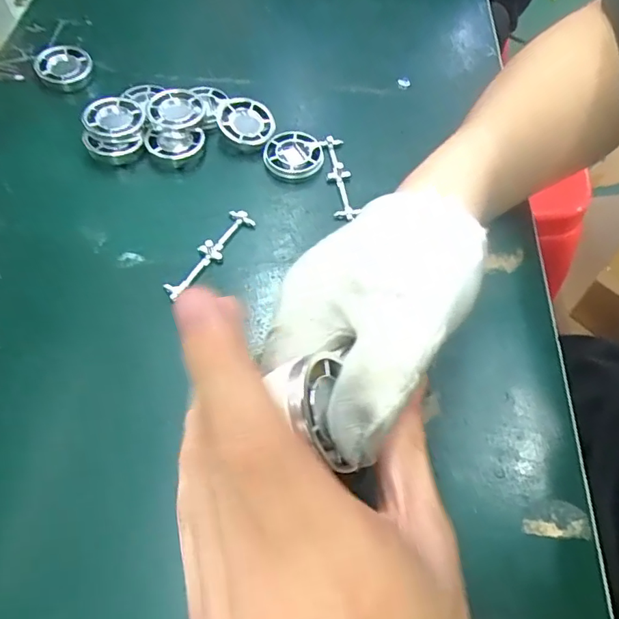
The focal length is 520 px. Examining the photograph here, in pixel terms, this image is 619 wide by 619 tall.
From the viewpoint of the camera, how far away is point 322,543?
11.9cm

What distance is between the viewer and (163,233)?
313 millimetres

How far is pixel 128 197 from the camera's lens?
1.077 ft

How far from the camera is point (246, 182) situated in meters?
0.337

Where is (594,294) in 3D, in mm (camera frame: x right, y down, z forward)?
(612, -32, 1109)

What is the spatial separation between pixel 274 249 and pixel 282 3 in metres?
0.381

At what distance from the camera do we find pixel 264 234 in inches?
12.43

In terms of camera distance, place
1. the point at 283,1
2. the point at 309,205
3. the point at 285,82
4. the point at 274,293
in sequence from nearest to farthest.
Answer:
the point at 274,293
the point at 309,205
the point at 283,1
the point at 285,82

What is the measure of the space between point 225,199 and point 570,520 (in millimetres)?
256

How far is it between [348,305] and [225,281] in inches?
4.65

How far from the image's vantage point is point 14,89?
38.0 cm

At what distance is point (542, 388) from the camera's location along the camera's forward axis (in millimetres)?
279

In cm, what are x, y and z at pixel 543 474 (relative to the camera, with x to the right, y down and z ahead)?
(11.9, 8.4, 26.1)

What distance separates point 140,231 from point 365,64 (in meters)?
0.455

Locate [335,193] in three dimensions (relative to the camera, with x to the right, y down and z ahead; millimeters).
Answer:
(17, -76, 337)

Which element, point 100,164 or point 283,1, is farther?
point 283,1

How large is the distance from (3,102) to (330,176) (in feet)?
0.799

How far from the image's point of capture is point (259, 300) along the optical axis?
290 millimetres

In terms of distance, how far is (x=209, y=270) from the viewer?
0.300m

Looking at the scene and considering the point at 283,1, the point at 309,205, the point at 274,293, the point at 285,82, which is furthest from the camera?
the point at 285,82

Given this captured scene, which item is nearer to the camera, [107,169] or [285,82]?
[107,169]

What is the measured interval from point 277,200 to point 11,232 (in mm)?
161
